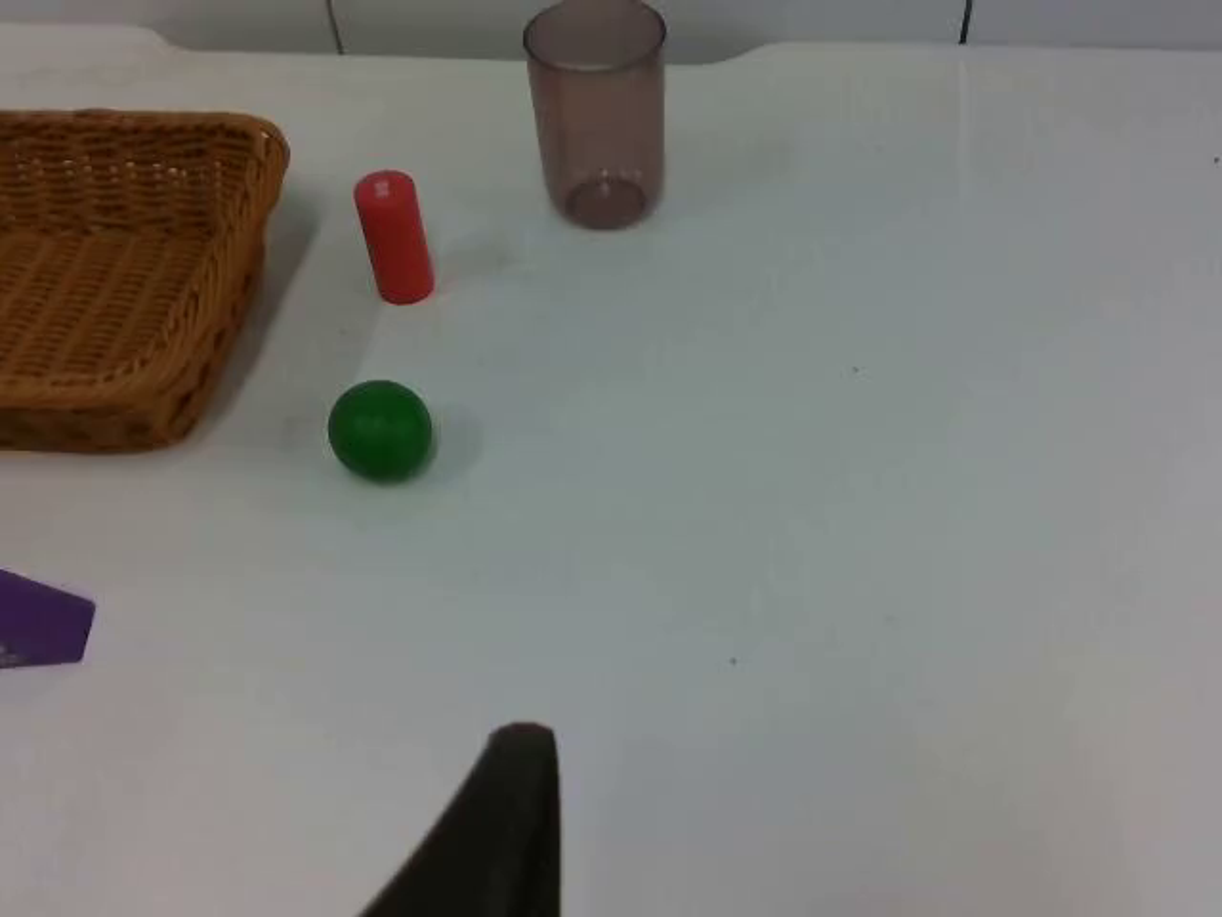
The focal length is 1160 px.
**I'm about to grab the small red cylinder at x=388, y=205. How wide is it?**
I'd put it at 2.8 cm.

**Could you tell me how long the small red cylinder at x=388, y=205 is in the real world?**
Estimated 6.7 cm.

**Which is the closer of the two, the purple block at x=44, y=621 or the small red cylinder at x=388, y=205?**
The purple block, it seems.

